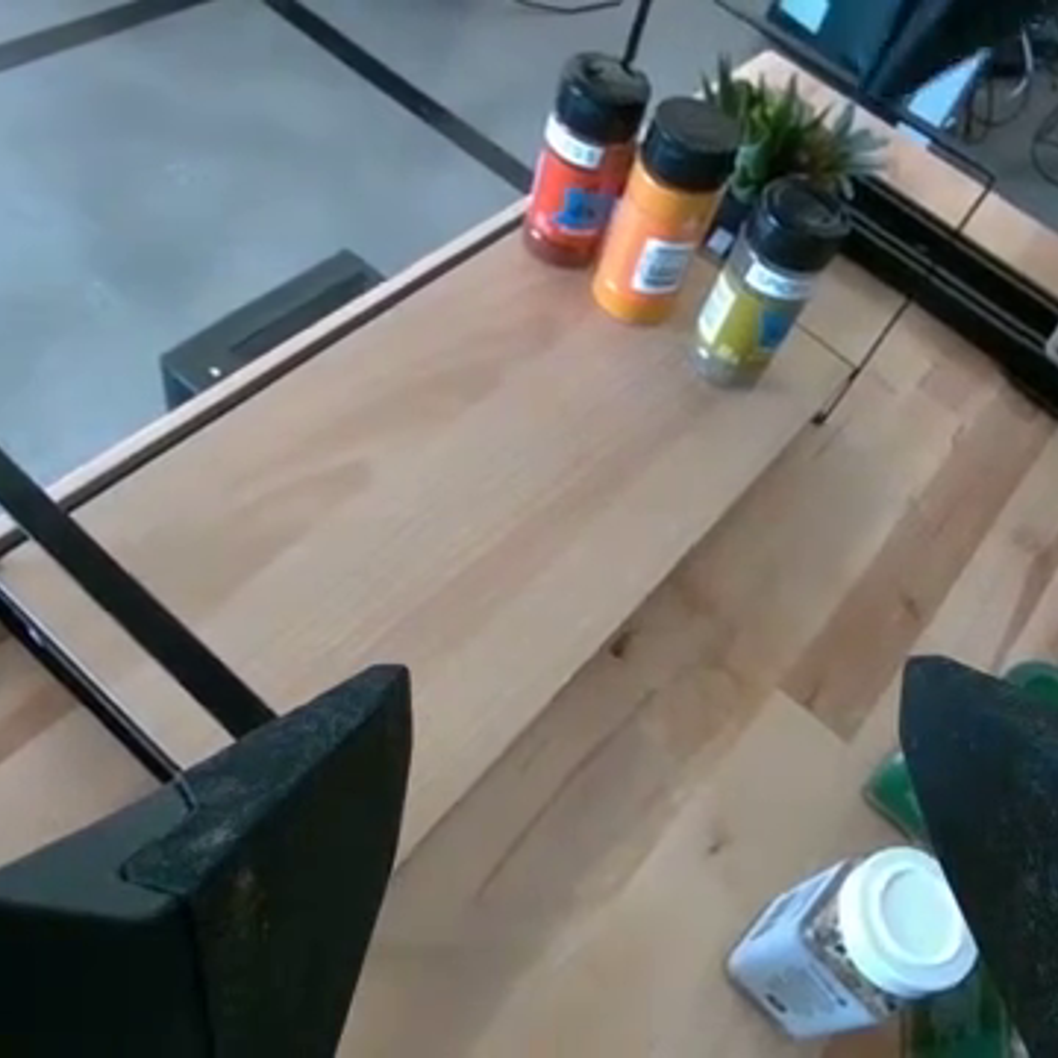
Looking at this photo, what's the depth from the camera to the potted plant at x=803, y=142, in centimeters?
~56.3 centimeters
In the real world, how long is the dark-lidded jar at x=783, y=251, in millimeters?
~111 millimeters
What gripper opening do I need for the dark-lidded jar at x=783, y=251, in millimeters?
~42 millimeters
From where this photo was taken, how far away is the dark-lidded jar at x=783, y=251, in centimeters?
~43.6 centimeters
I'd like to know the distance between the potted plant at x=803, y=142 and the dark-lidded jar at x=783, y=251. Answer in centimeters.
~16.8 centimeters
